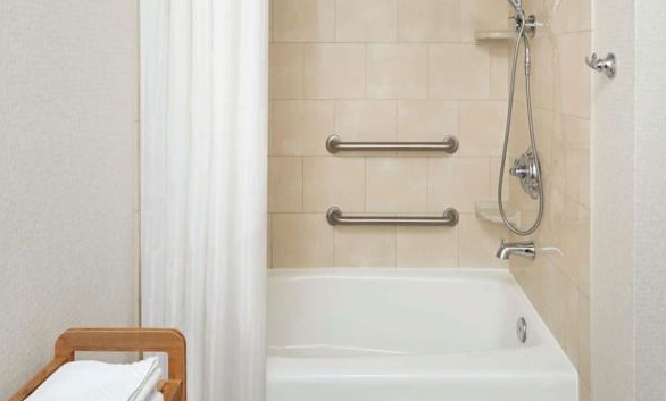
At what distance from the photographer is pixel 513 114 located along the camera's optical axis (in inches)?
137

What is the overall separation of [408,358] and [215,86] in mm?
841

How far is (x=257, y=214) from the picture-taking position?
236 centimetres

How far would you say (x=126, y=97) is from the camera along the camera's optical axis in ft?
7.55

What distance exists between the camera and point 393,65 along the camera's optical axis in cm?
352

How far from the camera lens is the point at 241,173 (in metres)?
2.35

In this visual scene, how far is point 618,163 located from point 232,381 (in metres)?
1.07

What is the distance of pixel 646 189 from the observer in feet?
6.40

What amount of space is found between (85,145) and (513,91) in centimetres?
170

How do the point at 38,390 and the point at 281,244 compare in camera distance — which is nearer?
the point at 38,390

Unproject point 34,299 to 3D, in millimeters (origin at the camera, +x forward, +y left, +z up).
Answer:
(1735, 530, -176)

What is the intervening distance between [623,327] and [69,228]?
3.77 feet

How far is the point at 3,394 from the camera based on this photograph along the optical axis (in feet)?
5.30

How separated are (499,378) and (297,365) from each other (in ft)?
1.67

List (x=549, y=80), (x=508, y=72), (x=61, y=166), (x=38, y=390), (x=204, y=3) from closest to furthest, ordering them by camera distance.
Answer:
(x=38, y=390)
(x=61, y=166)
(x=204, y=3)
(x=549, y=80)
(x=508, y=72)

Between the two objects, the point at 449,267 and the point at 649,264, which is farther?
the point at 449,267

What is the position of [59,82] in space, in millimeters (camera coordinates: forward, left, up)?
(1864, 520, 225)

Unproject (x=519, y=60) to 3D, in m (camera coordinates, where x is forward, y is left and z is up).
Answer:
(3.26, -0.63, 0.47)

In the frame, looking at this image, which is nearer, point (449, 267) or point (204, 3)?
point (204, 3)

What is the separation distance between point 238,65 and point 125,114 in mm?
292

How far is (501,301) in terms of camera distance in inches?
132

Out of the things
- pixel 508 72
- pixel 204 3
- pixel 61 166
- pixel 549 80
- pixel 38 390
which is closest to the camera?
pixel 38 390

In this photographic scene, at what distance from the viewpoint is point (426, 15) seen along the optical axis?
11.5 feet
